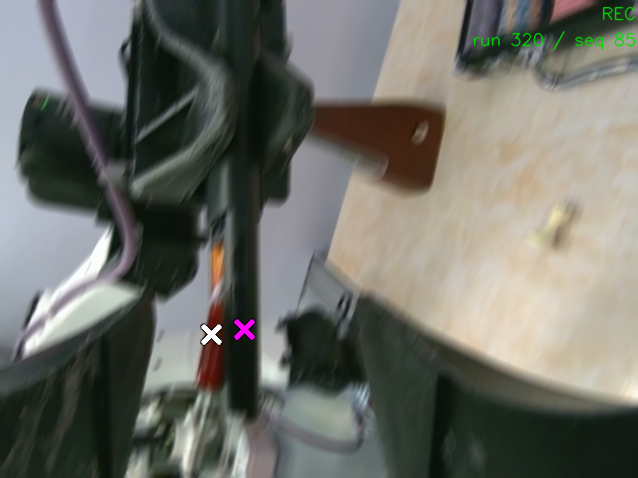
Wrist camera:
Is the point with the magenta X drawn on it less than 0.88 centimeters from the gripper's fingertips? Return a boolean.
false
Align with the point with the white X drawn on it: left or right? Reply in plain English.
Relative to my fingers, the point with the white X drawn on it is on my left.
